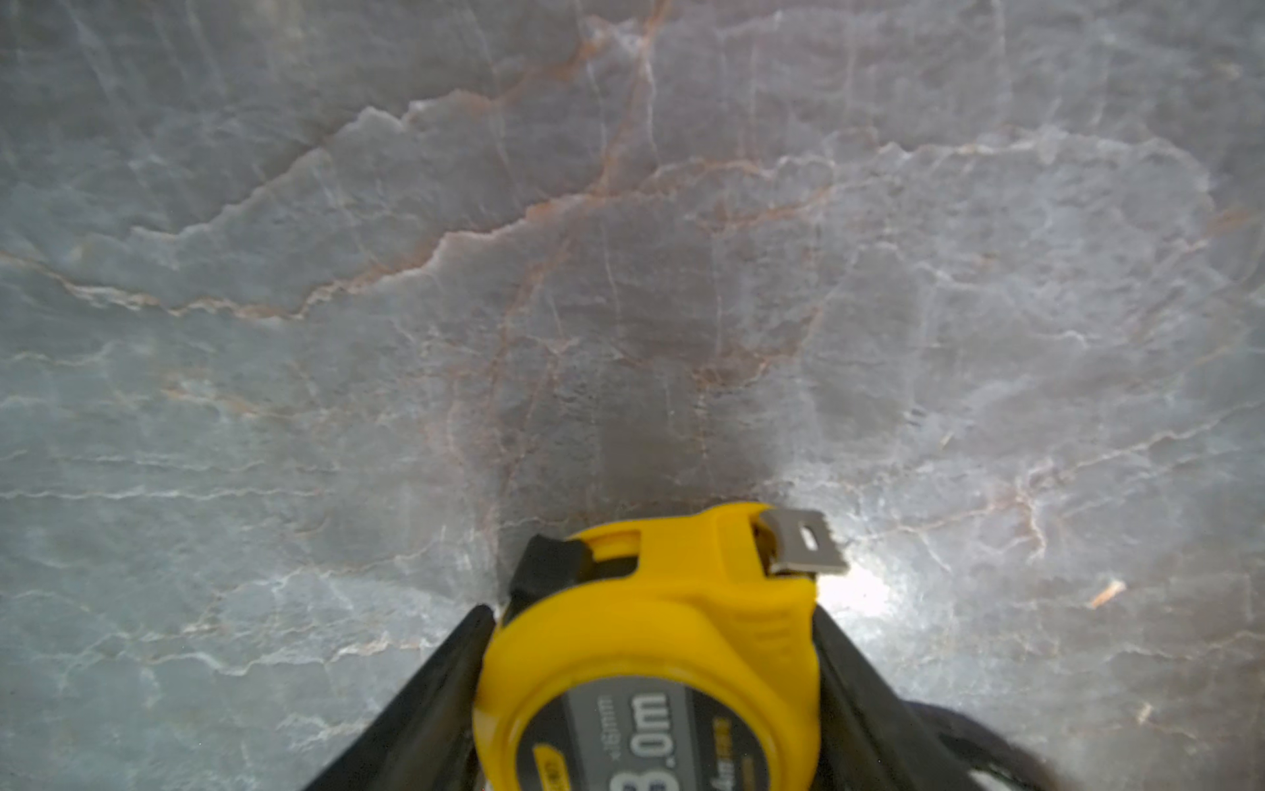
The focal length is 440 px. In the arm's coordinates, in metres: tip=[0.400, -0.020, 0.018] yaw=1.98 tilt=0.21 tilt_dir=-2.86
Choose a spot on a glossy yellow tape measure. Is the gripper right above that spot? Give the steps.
Glossy yellow tape measure: pixel (649, 656)
Where the gripper would land: (639, 633)
Error right in the picture ≈ 0.001 m
Error up in the picture ≈ 0.022 m (as if seen from straight overhead; perspective puts the point's pixel below the landing spot)
Picture right, in the arm's axes = (cos(yaw), sin(yaw)) = (cos(1.98), sin(1.98)) = (-0.398, 0.917)
Picture up, in the arm's axes = (-sin(yaw), cos(yaw)) = (-0.917, -0.398)
Move = error right × picture right + error up × picture up = 0.001 × (-0.398, 0.917) + 0.022 × (-0.917, -0.398) = (-0.021, -0.008) m
New position = tip + move = (0.400, -0.020) + (-0.021, -0.008) = (0.379, -0.028) m
Length of the move = √((-0.021)² + (-0.008)²) = 0.022 m
Lined up (within 0.02 m)? 0.022 ≥ 0.02, so no
